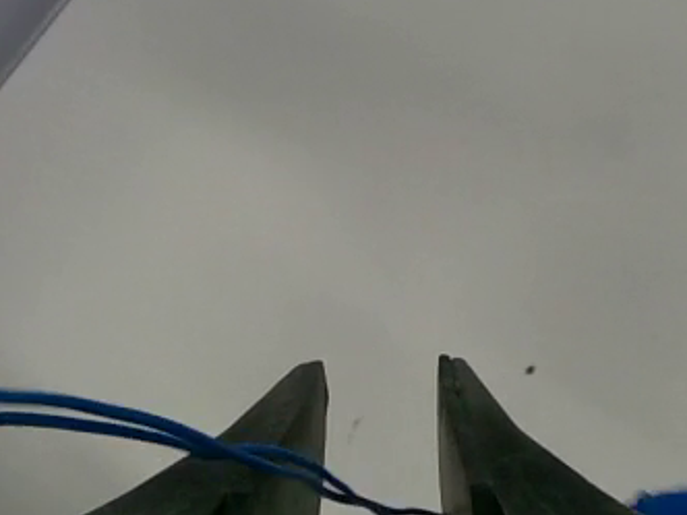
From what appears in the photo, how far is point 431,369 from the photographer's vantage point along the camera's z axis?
1.285 feet

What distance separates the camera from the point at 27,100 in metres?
0.635

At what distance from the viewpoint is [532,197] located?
15.91 inches

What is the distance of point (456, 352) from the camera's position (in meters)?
0.389

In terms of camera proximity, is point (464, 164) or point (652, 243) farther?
point (464, 164)

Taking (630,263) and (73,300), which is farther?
(73,300)

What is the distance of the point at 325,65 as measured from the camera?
0.507 m

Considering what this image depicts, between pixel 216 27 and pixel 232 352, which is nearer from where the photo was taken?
pixel 232 352

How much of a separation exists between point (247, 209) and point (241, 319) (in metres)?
0.070

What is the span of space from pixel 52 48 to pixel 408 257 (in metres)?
0.377

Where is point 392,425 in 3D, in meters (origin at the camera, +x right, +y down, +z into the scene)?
(0.024, 0.080, 0.389)

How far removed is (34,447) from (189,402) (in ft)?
0.357

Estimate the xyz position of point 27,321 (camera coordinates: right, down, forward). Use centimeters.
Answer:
(-19.9, 4.1, 53.5)

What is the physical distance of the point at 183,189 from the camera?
1.706 ft

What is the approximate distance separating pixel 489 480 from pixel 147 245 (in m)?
0.447

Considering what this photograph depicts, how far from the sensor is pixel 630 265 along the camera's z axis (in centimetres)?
36.6

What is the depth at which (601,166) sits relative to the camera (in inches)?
15.50

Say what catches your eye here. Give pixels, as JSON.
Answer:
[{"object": "thin blue cable", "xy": [54, 400]}]
